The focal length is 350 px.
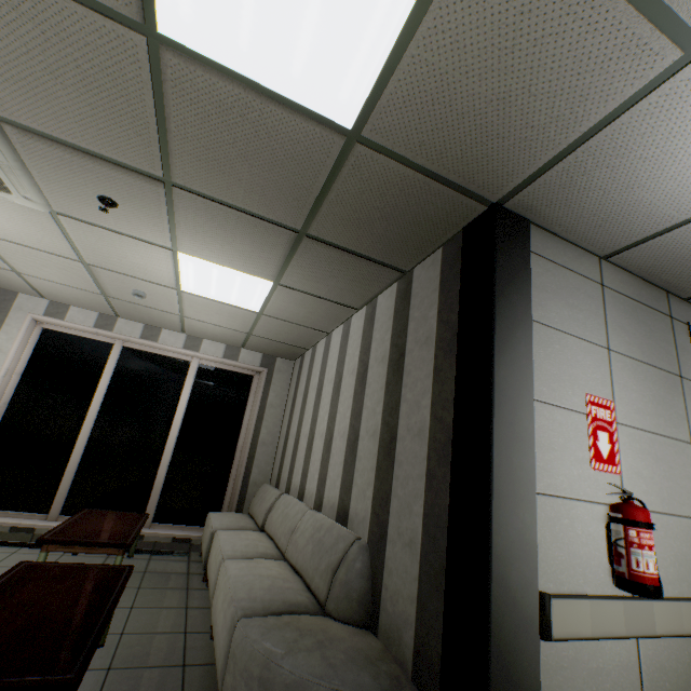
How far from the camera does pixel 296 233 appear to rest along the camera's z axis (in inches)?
110

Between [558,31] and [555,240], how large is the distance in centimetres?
132

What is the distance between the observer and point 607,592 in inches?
71.0

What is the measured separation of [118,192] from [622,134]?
3.21 metres

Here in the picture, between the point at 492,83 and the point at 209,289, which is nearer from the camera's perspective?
the point at 492,83

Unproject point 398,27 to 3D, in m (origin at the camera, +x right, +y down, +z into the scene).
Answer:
(0.21, -1.28, 1.39)

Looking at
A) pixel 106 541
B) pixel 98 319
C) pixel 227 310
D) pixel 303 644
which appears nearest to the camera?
pixel 303 644

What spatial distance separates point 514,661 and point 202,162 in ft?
10.2

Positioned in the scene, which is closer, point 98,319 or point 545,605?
point 545,605

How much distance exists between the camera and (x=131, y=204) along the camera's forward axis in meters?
2.75

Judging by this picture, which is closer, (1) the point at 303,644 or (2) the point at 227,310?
(1) the point at 303,644

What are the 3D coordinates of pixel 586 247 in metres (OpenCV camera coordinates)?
(1.70, -0.69, 2.43)

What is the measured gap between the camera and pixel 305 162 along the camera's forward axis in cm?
210

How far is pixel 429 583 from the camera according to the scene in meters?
1.89

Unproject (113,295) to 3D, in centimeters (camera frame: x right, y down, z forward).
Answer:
(-317, -69, 472)

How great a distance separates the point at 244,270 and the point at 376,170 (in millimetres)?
1893

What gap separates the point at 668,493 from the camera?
7.20 ft

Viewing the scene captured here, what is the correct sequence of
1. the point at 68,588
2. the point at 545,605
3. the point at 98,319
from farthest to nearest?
1. the point at 98,319
2. the point at 68,588
3. the point at 545,605

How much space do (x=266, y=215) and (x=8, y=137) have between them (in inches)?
67.1

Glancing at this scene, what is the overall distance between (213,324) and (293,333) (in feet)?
4.19

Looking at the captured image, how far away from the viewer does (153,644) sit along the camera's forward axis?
9.26 ft

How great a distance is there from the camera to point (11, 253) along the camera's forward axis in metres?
3.94

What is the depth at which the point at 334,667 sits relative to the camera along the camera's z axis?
179 centimetres
